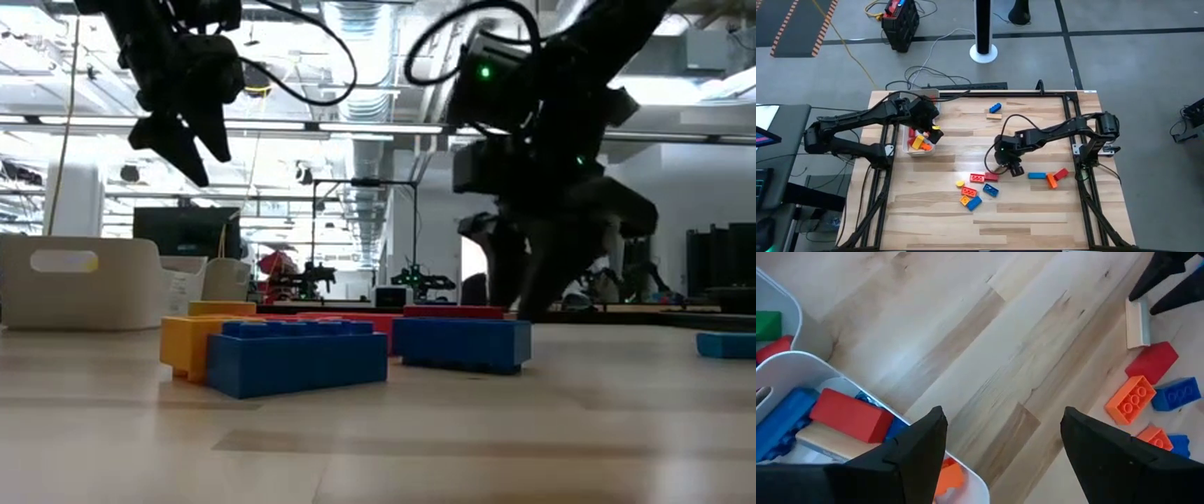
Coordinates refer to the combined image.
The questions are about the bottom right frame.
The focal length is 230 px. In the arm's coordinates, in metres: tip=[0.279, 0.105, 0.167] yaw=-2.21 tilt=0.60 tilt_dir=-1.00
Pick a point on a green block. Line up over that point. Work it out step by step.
Green block: at (766, 324)
Spot straight below the gripper: (959, 424)
Error right in the image ~ -0.184 m
Error up in the image ~ 0.089 m
Image right, in the arm's axes = (cos(yaw), sin(yaw)) = (cos(-2.21), sin(-2.21)) = (-0.597, -0.803)
Image up, in the arm's axes = (-sin(yaw), cos(yaw)) = (0.803, -0.597)
Move = error right * image right + error up * image up = -0.184 * (-0.597, -0.803) + 0.089 * (0.803, -0.597) = (0.181, 0.095) m
Target = tip + move = (0.279, 0.105) + (0.181, 0.095) = (0.460, 0.200) m
Length of the move = sqrt(0.181**2 + 0.095**2) = 0.204 m
Already lined up (within 0.02 m)? 0.204 >= 0.02, so no
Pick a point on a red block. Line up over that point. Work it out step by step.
Red block: at (850, 414)
Spot straight below the gripper: (959, 424)
Error right in the image ~ -0.101 m
Error up in the image ~ 0.007 m
Image right, in the arm's axes = (cos(yaw), sin(yaw)) = (cos(-2.21), sin(-2.21)) = (-0.597, -0.803)
Image up, in the arm's axes = (-sin(yaw), cos(yaw)) = (0.803, -0.597)
Move = error right * image right + error up * image up = -0.101 * (-0.597, -0.803) + 0.007 * (0.803, -0.597) = (0.066, 0.077) m
Target = tip + move = (0.279, 0.105) + (0.066, 0.077) = (0.345, 0.182) m
Length of the move = sqrt(0.066**2 + 0.077**2) = 0.101 m
Already lined up (within 0.02 m)? 0.101 >= 0.02, so no
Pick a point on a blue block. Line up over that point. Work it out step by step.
Blue block: at (785, 426)
Spot straight below the gripper: (959, 424)
Error right in the image ~ -0.154 m
Error up in the image ~ -0.004 m
Image right, in the arm's axes = (cos(yaw), sin(yaw)) = (cos(-2.21), sin(-2.21)) = (-0.597, -0.803)
Image up, in the arm's axes = (-sin(yaw), cos(yaw)) = (0.803, -0.597)
Move = error right * image right + error up * image up = -0.154 * (-0.597, -0.803) + (-0.004) * (0.803, -0.597) = (0.089, 0.126) m
Target = tip + move = (0.279, 0.105) + (0.089, 0.126) = (0.368, 0.231) m
Length of the move = sqrt(0.089**2 + 0.126**2) = 0.154 m
Already lined up (within 0.02 m)? 0.154 >= 0.02, so no
